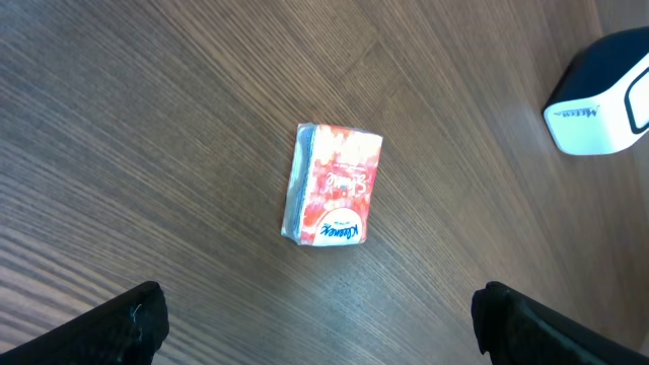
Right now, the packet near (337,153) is 5 in from the gripper tips.
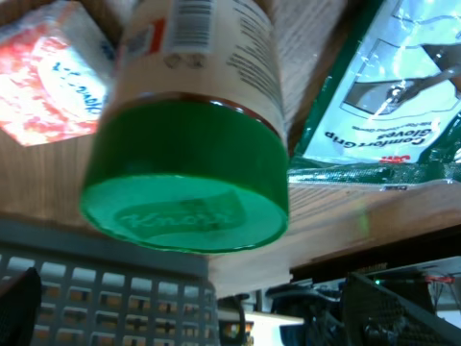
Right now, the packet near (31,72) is 4 in from the gripper tips.
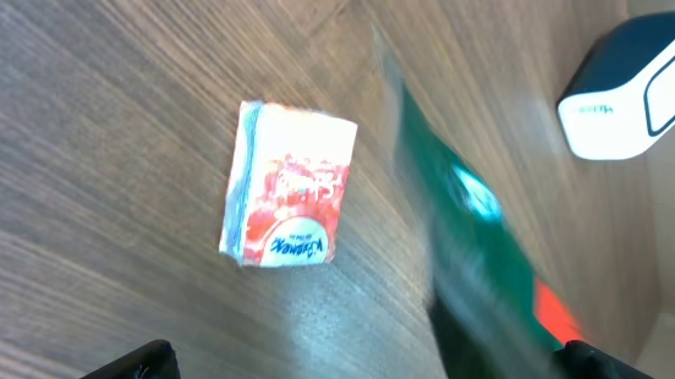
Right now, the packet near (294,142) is 4 in from the gripper tips.
